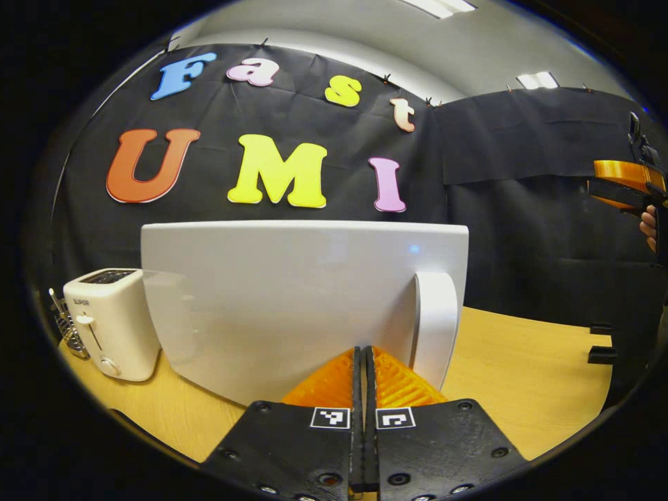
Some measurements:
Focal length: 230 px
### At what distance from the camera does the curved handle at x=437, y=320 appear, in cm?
From the viewpoint of this photo, the curved handle at x=437, y=320 is 10.8 centimetres away.

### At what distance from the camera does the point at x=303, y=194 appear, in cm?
From the viewpoint of this photo, the point at x=303, y=194 is 75.0 centimetres away.

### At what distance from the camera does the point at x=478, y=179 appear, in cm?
From the viewpoint of this photo, the point at x=478, y=179 is 93.0 centimetres away.

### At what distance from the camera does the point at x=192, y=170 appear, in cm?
From the viewpoint of this photo, the point at x=192, y=170 is 54.9 centimetres away.

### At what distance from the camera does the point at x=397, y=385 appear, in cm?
From the viewpoint of this photo, the point at x=397, y=385 is 8.6 centimetres away.

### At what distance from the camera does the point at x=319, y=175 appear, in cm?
From the viewpoint of this photo, the point at x=319, y=175 is 78.3 centimetres away.

